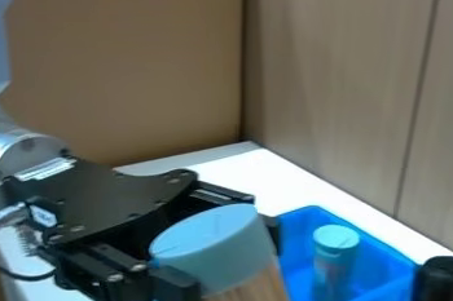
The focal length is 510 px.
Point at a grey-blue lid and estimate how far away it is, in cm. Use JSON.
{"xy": [221, 246], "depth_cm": 19.8}
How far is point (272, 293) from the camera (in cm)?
21.4
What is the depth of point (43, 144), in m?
0.289
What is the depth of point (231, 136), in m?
0.999
